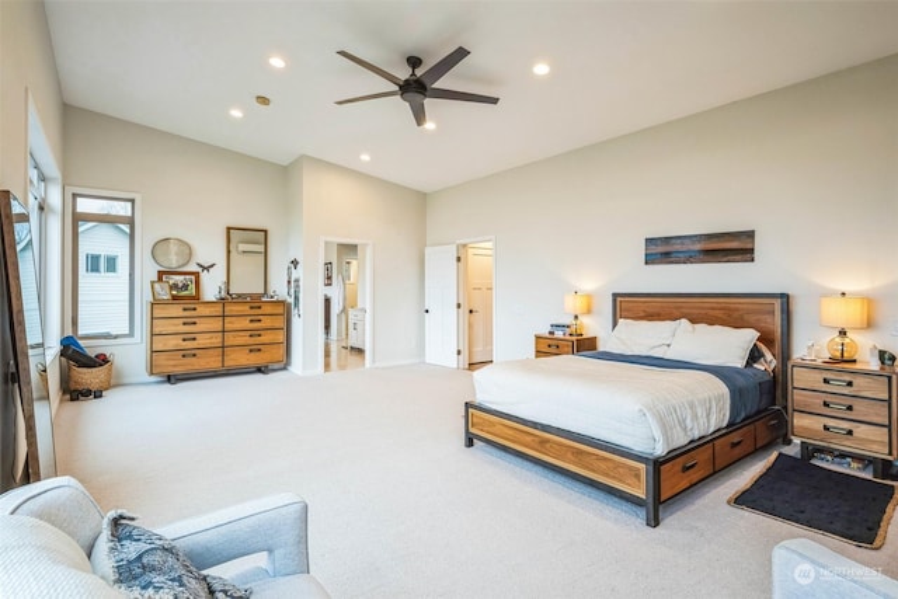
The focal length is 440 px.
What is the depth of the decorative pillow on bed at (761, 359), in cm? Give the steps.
Edges: (748, 356), (776, 365)
Physical size ≈ 25.9 cm
Size in the image = √((776 - 748)² + (365 - 356)²) = 29 px
Depth = focal length × physical size / size in the image = 440 × 25.9 / 29 = 393.0 cm
